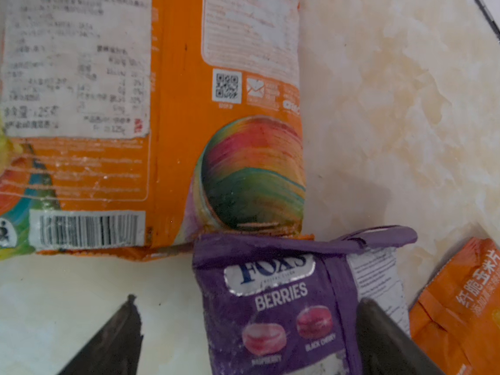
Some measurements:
**Question:** If the purple packet at <282, 290> were exchanged with the orange packet at <149, 146>, would the purple packet at <282, 290> have to travel rightward in the camera's view?
**Answer:** No

**Question:** Is the orange packet at <149, 146>'s pixel column index in the image higher than the purple packet at <282, 290>'s?
**Answer:** No

